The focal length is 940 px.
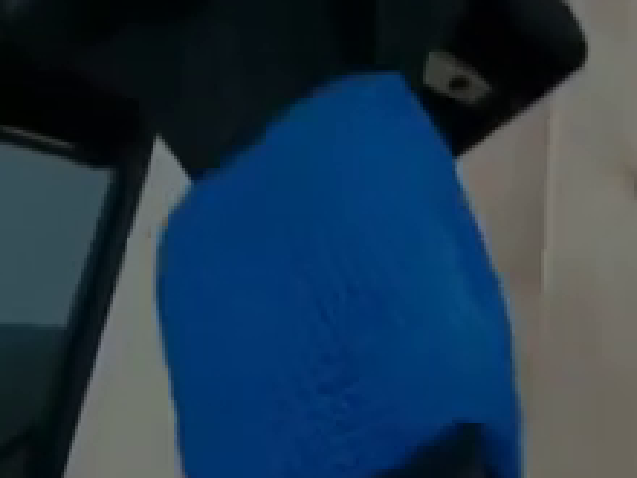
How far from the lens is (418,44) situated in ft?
0.605

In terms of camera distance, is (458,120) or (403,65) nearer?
(403,65)

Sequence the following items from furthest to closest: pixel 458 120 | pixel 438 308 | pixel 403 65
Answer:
pixel 458 120 > pixel 403 65 > pixel 438 308

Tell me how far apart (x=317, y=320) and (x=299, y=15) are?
0.192ft

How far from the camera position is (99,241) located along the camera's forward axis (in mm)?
484

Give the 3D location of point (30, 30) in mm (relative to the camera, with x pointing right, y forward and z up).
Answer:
(-50, 189, 37)

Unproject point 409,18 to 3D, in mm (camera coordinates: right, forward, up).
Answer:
(18, 186, 43)

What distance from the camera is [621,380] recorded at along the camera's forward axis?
319 millimetres

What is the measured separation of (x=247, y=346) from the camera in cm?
14.2

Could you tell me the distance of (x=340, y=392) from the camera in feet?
0.419

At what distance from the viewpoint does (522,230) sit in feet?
1.223

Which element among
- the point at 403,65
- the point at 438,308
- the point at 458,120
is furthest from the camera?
the point at 458,120

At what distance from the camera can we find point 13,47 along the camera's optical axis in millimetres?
228

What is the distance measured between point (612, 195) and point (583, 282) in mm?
40

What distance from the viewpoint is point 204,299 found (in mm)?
150

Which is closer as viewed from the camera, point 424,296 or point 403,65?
point 424,296

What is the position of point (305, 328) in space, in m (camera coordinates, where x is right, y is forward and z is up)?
(-0.001, 0.135, -0.013)

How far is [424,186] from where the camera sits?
140 mm

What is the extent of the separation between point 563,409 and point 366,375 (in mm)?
219

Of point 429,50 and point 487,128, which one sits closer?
point 429,50

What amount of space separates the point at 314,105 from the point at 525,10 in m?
0.101

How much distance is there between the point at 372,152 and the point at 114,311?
33.0 centimetres
